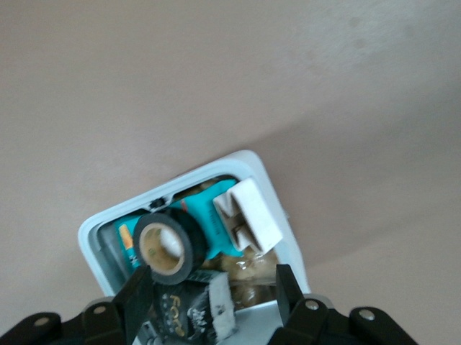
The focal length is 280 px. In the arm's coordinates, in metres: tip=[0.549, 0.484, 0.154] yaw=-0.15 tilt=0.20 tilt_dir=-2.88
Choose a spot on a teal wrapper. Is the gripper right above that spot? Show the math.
Teal wrapper: pixel (212, 223)
Where the gripper would land: (228, 240)
Offset right in the picture ≈ -0.012 m
Offset up in the picture ≈ 0.013 m
Picture right, in the arm's axes = (cos(yaw), sin(yaw)) = (cos(-0.15), sin(-0.15)) = (0.989, -0.149)
Picture up, in the arm's axes = (-sin(yaw), cos(yaw)) = (0.149, 0.989)
Move = offset right × picture right + offset up × picture up = -0.012 × (0.989, -0.149) + 0.013 × (0.149, 0.989) = (-0.010, 0.015) m
Target = tip + move = (0.549, 0.484) + (-0.010, 0.015) = (0.539, 0.499) m
Length of the move = √((-0.010)² + 0.015²) = 0.018 m
Lined up (within 0.02 m)? 0.018 < 0.02, so yes
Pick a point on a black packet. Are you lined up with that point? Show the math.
Black packet: pixel (210, 288)
Where the gripper would land: (228, 240)
Offset right in the picture ≈ -0.014 m
Offset up in the picture ≈ -0.040 m
Picture right, in the arm's axes = (cos(yaw), sin(yaw)) = (cos(-0.15), sin(-0.15)) = (0.989, -0.149)
Picture up, in the arm's axes = (-sin(yaw), cos(yaw)) = (0.149, 0.989)
Move = offset right × picture right + offset up × picture up = -0.014 × (0.989, -0.149) + (-0.040) × (0.149, 0.989) = (-0.020, -0.037) m
Target = tip + move = (0.549, 0.484) + (-0.020, -0.037) = (0.529, 0.447) m
Length of the move = √((-0.020)² + (-0.037)²) = 0.042 m
Lined up (within 0.02 m)? 0.042 ≥ 0.02, so no
